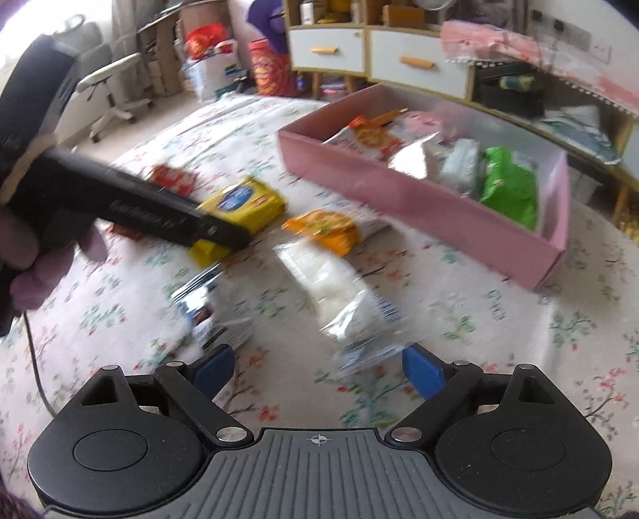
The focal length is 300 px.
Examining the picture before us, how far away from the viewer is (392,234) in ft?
0.73

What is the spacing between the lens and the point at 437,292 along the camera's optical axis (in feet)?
0.62

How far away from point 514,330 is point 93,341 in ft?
0.99

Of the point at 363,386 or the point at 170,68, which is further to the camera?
the point at 170,68

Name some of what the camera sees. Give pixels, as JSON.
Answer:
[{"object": "small clear wrapper", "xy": [208, 303]}]

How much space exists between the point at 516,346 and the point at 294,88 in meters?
1.51

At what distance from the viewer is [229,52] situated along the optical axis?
131.1cm

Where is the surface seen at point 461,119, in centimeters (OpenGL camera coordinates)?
(17.2, 19.0, -29.8)

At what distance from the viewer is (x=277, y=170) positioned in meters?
0.28

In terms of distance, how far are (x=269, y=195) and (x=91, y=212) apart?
0.472ft

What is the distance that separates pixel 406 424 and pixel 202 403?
2.01 inches

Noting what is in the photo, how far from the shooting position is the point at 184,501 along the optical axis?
3.5cm

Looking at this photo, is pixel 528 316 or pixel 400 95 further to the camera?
pixel 400 95

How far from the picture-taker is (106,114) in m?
1.53

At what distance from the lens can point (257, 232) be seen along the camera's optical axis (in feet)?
0.75

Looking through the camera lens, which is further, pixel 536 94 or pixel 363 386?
pixel 536 94

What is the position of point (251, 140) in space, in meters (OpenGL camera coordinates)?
(-0.086, 0.167, -0.337)

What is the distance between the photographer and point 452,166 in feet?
0.74
